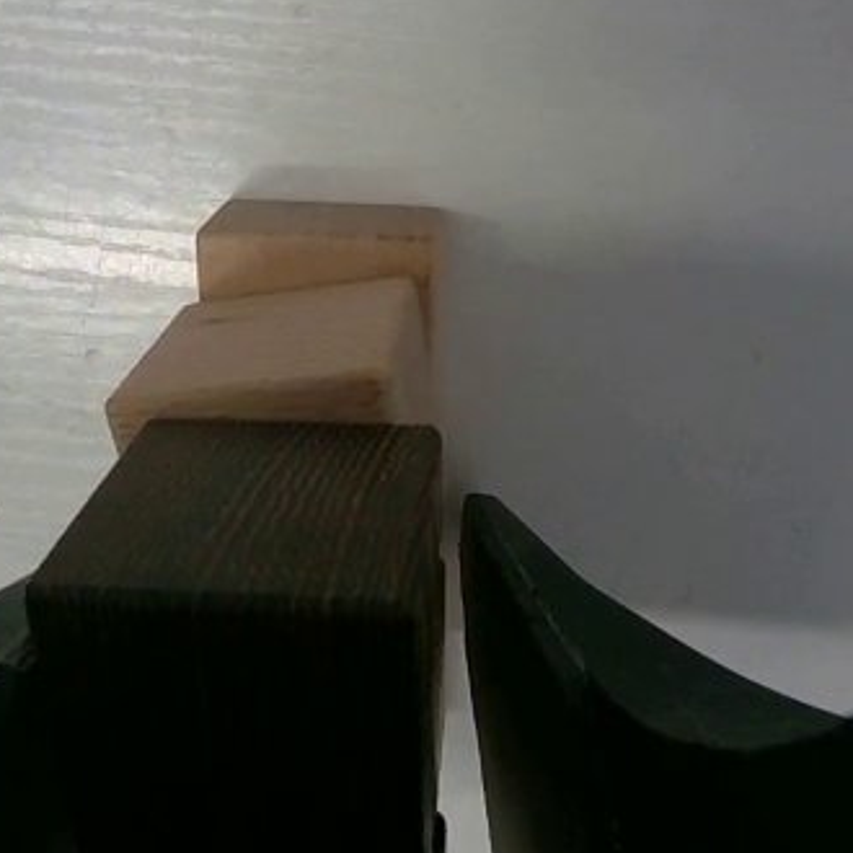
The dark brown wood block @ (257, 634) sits 73 mm from the gripper's fingertips.
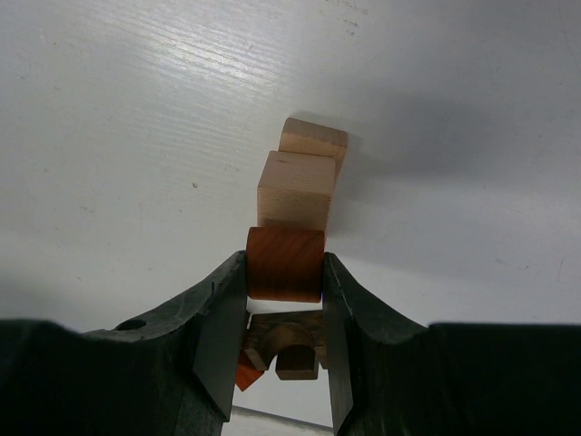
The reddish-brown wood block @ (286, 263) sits 11 mm from the gripper's fingertips.
